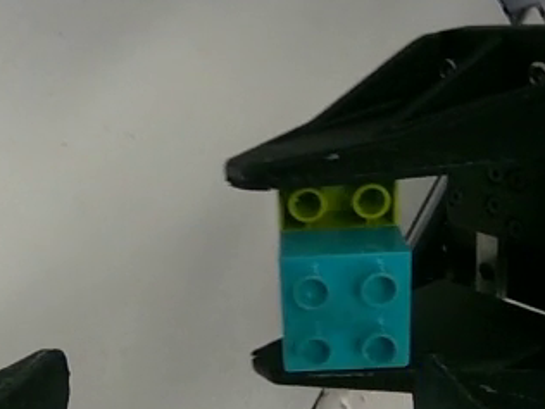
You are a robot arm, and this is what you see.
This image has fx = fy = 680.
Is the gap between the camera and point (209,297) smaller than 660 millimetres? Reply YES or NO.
YES

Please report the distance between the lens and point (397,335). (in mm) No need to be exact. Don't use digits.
One hundred sixty-three millimetres

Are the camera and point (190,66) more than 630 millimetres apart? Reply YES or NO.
NO

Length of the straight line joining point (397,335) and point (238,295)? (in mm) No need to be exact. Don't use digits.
Two hundred eighty-four millimetres

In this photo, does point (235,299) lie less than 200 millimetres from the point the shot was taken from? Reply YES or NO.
NO

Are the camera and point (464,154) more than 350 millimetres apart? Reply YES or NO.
NO

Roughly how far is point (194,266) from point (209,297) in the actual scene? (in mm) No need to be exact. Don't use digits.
Twenty-three millimetres

